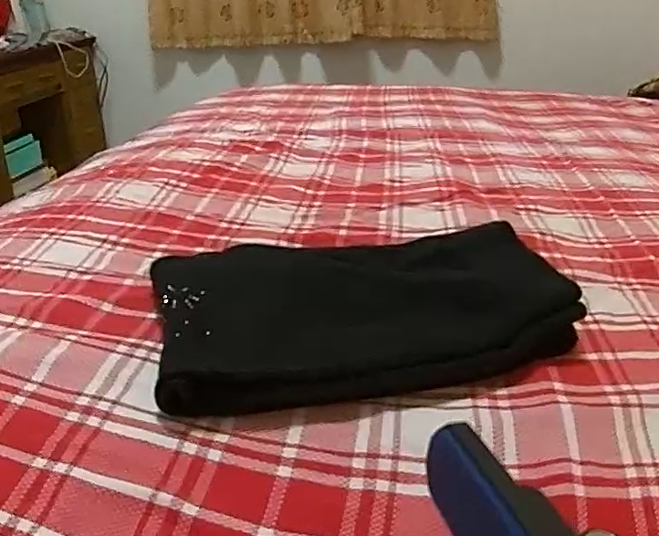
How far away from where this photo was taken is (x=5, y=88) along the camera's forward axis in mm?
1747

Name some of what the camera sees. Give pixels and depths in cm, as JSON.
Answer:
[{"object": "pants", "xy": [355, 320], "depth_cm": 36.0}]

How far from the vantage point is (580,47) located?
2143mm

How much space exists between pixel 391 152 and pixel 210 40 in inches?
69.05

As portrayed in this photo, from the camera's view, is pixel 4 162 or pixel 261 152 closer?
pixel 261 152

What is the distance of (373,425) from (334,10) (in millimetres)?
2143

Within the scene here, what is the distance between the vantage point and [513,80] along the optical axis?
226.1 centimetres

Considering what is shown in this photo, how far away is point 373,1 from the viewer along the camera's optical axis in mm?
2151

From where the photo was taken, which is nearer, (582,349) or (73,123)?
(582,349)

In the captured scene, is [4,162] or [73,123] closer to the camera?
[4,162]

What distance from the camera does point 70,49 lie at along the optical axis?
83.88 inches

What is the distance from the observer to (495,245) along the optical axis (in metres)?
0.426

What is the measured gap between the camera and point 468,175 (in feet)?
2.424

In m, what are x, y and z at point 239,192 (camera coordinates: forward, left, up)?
(0.669, 0.108, 0.092)

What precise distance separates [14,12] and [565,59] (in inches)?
97.69

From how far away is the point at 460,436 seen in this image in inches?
4.32

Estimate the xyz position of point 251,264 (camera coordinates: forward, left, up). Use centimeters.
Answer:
(41.1, 5.8, 0.3)

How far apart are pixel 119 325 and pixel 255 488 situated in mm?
173
